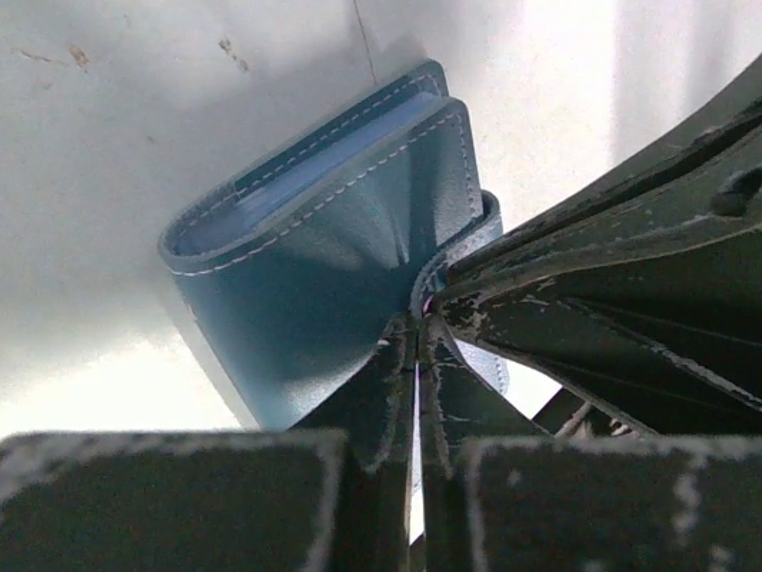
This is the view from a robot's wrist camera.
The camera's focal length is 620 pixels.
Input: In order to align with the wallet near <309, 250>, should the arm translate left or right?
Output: Left, that's it.
